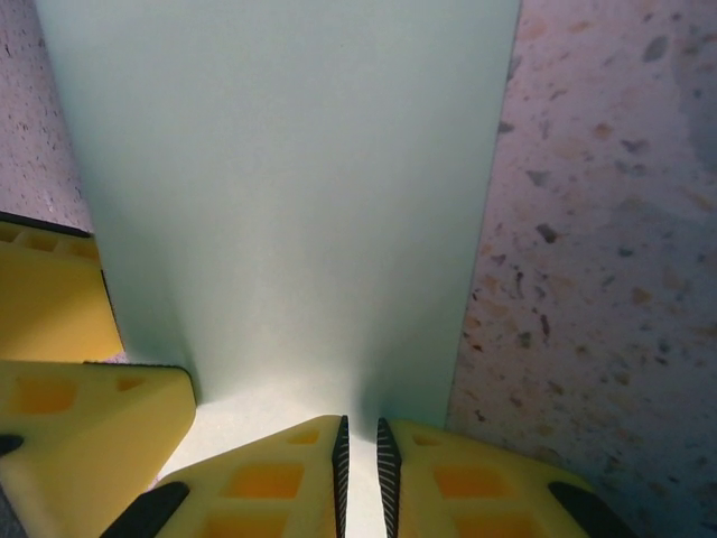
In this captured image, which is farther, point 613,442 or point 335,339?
point 335,339

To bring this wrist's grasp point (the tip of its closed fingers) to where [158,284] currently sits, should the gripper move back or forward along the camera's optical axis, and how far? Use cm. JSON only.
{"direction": "forward", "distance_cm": 3.5}

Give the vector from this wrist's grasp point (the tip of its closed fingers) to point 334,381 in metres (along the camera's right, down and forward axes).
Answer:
(-0.007, -0.011, 0.002)

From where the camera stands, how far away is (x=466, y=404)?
0.250 feet

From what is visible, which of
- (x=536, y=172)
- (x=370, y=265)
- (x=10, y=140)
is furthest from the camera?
(x=10, y=140)

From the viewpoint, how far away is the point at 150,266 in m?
0.127

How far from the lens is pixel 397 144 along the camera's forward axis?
0.221ft

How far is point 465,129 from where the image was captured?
0.060m

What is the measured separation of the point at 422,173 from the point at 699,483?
0.055m

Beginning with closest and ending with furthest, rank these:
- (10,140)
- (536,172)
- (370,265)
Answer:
1. (536,172)
2. (370,265)
3. (10,140)

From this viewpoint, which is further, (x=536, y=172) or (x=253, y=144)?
(x=253, y=144)

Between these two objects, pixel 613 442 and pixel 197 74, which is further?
pixel 197 74

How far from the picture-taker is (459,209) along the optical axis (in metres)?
0.065

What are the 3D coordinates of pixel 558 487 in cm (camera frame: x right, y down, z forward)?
(2.8, 3.0, 6.1)

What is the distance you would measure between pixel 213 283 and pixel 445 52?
0.257 ft

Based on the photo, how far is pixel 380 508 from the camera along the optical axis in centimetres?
10.3

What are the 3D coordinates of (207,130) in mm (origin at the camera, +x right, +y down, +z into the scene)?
(-32, -30, 91)

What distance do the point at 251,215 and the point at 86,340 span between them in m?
0.080

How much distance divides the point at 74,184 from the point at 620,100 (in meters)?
0.185

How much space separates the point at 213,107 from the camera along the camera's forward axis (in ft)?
0.287

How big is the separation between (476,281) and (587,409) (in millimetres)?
24

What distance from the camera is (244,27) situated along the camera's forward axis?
7.7 cm

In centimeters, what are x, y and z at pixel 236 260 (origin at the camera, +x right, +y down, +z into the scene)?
(-2.8, -0.3, 10.1)

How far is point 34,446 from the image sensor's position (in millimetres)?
70

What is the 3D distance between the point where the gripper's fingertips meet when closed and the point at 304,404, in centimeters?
1.9

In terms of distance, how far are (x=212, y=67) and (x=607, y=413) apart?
0.089 metres

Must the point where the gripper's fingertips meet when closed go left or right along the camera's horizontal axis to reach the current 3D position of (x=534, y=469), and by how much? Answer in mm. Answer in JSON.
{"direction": "right", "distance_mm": 25}
